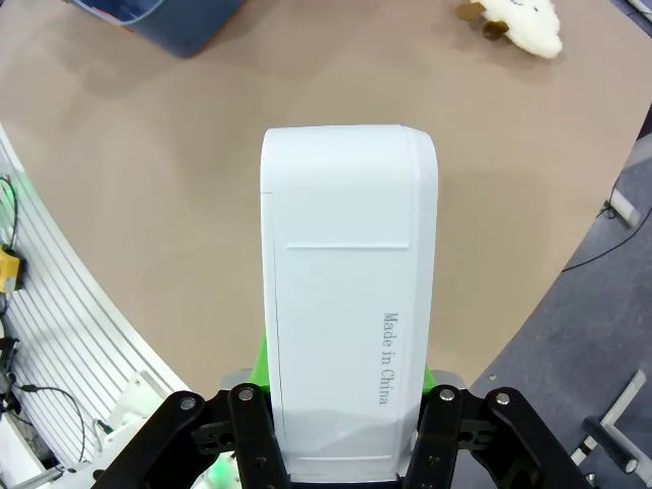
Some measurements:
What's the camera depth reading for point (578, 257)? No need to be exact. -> 1.02 m
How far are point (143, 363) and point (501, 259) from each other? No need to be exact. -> 0.52 m
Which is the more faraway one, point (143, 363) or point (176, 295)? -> point (143, 363)
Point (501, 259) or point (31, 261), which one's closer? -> point (501, 259)
